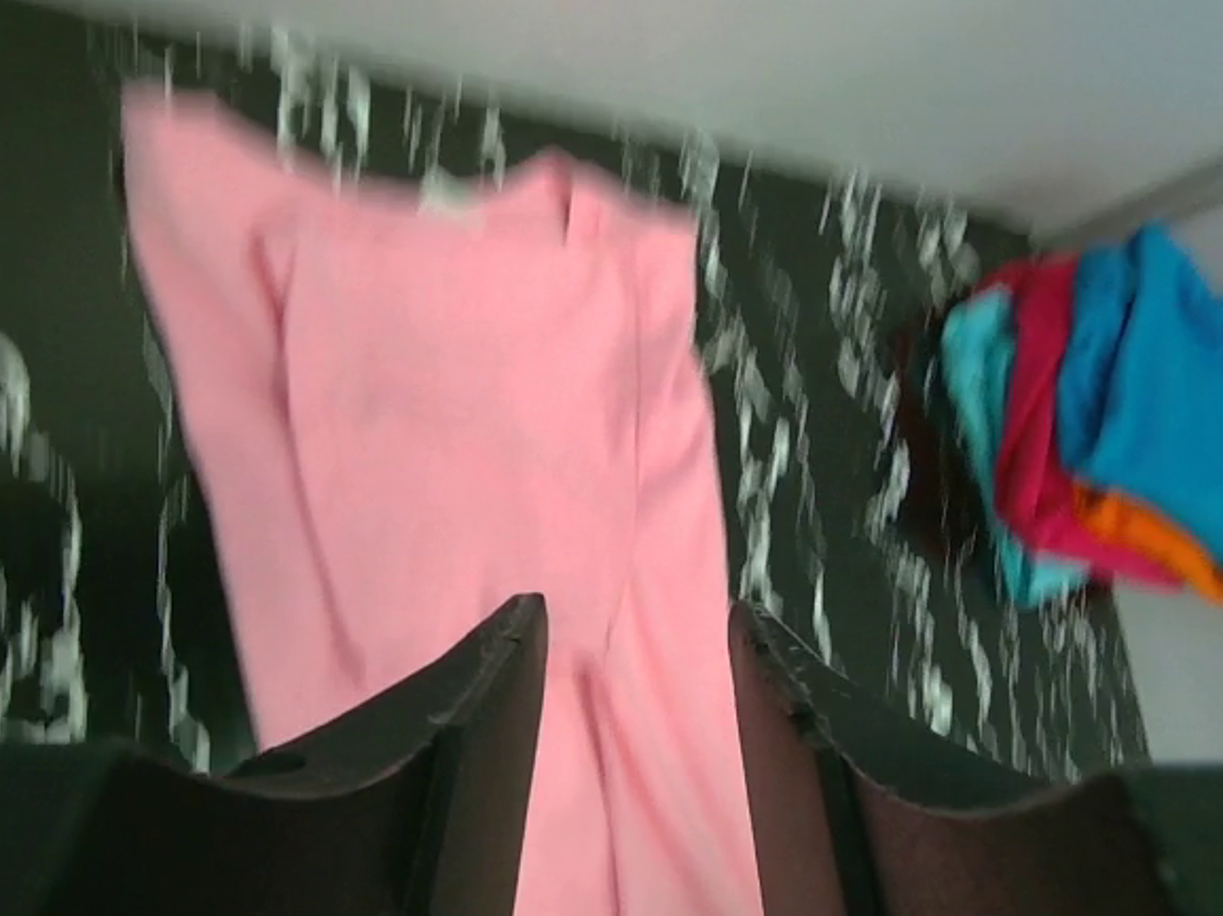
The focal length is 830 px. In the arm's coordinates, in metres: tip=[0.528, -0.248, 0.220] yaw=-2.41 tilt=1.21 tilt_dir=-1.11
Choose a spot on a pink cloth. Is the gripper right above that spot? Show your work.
Pink cloth: pixel (445, 411)
Going straight down, the gripper lands at: (330, 672)
Offset right in the picture ≈ 0.036 m
Offset up in the picture ≈ 0.112 m
Picture right, in the arm's axes = (cos(yaw), sin(yaw)) = (cos(-2.41), sin(-2.41)) = (-0.744, -0.668)
Picture up, in the arm's axes = (-sin(yaw), cos(yaw)) = (0.668, -0.744)
Move = offset right × picture right + offset up × picture up = 0.036 × (-0.744, -0.668) + 0.112 × (0.668, -0.744) = (0.048, -0.107) m
New position = tip + move = (0.528, -0.248) + (0.048, -0.107) = (0.576, -0.355) m
Distance to move = √(0.048² + (-0.107)²) = 0.117 m
Lined up (within 0.02 m)? 0.117 ≥ 0.02, so no
